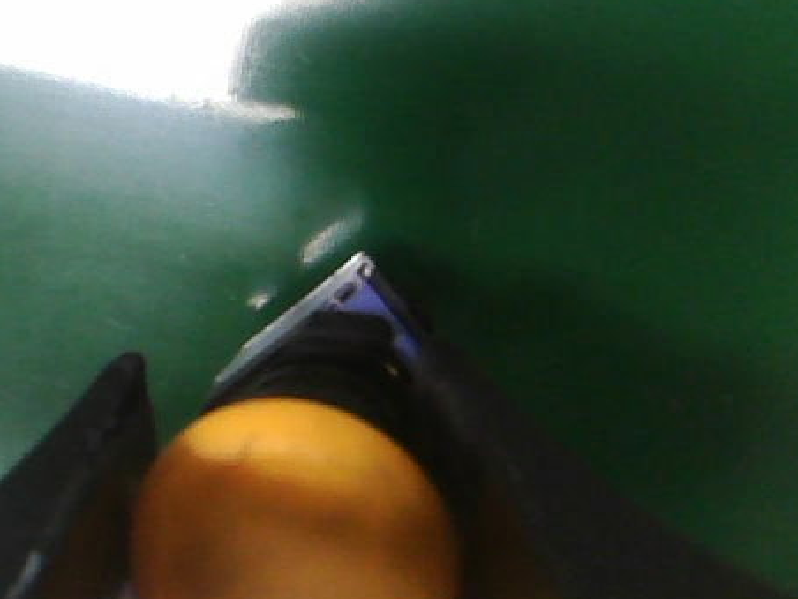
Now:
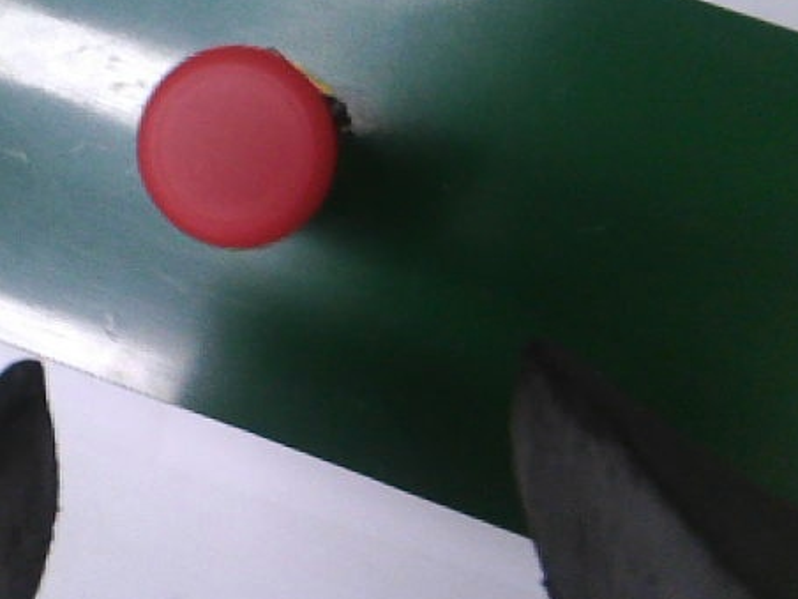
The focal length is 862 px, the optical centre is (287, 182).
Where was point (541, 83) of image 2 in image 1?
[502, 48]
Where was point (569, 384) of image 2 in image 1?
on the gripper
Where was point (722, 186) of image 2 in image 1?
[754, 150]
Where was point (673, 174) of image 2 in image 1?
[688, 143]
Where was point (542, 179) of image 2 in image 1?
[519, 171]
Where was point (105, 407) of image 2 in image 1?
hidden
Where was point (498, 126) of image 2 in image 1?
[454, 110]
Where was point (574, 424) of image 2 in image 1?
on the gripper
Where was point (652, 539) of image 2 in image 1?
on the gripper
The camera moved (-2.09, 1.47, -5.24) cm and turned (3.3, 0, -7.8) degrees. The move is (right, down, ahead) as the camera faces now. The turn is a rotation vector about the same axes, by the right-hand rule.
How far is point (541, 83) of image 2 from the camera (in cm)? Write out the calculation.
In image 1: (502, 48)
Lens distortion: small
Without the rotation = (502, 48) rotated by (-3.3, 0, 7.8) degrees = (513, 128)
Disparity in y = 128 − 83 = 45 px
Pixels from centre = 128 − 182 = -54 px
Depth = (focal length × move down − pixels from centre × move ahead) ÷ disparity = (862 × 1.47 − (-54) × (-5.24)) ÷ 45 = (1267.14 − 282.96) ÷ 45 = 984.18 ÷ 45 = 21.9 cm
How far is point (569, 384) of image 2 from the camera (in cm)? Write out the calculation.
In image 1: it moves with the camera, so can't triangulate
Depth ≈ 10.0 cm
